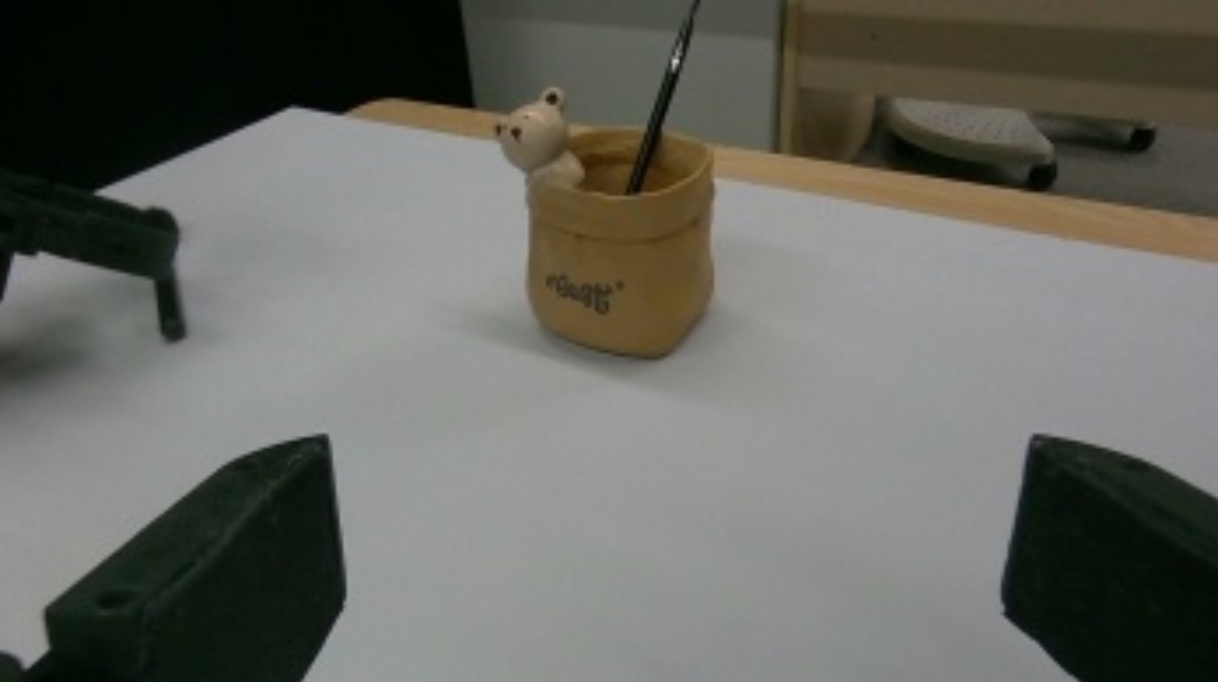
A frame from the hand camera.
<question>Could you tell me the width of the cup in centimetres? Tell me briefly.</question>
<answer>Maybe 7.5 cm.</answer>
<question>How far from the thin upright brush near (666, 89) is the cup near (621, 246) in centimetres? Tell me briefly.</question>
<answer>Somewhere around 8.0 cm.</answer>
